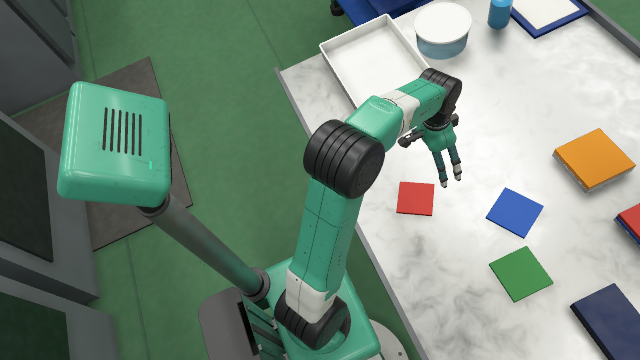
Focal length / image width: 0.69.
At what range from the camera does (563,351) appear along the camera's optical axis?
1.03 metres

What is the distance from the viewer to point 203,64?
2.99m

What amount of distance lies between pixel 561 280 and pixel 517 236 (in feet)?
0.48

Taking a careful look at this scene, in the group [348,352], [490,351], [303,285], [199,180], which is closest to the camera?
[303,285]

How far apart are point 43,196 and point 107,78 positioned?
1.19m

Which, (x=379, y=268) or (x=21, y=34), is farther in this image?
(x=21, y=34)

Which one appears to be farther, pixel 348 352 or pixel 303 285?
pixel 348 352

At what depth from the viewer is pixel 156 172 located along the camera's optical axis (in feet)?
1.77

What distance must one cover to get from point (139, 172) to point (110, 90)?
0.12m

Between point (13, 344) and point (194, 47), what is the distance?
2.16 meters

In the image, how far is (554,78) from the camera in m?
1.39

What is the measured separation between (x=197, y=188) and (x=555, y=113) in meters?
1.84

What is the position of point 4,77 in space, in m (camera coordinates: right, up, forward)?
(-2.044, 0.664, 2.895)

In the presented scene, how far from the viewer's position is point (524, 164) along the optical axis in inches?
50.15

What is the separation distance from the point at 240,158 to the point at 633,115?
1.86 metres

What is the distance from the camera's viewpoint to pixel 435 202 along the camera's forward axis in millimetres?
1272

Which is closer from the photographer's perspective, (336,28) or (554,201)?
(554,201)

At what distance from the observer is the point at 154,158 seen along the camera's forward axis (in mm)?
549

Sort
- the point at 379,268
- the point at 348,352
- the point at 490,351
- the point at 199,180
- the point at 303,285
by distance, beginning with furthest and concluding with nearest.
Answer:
the point at 199,180
the point at 379,268
the point at 490,351
the point at 348,352
the point at 303,285

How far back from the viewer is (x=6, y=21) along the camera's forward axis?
2634mm

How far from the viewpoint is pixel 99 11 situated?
3518 mm

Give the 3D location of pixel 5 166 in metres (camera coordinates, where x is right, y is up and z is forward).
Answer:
(-1.426, 0.061, 2.026)

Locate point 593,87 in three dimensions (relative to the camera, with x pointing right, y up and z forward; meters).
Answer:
(0.826, 0.279, 1.349)
